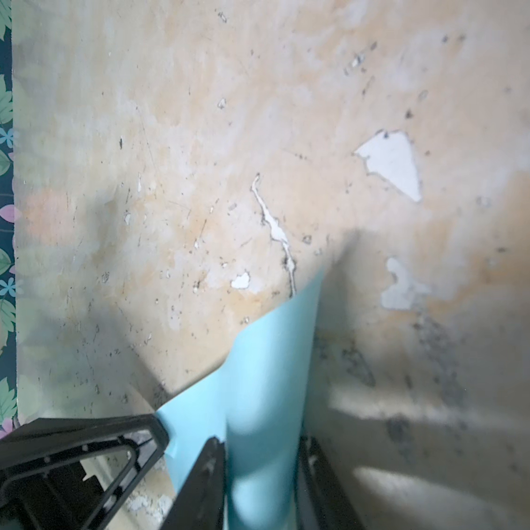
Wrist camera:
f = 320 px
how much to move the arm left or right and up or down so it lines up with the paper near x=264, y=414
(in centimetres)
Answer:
0.4 cm to the right, 1.1 cm up
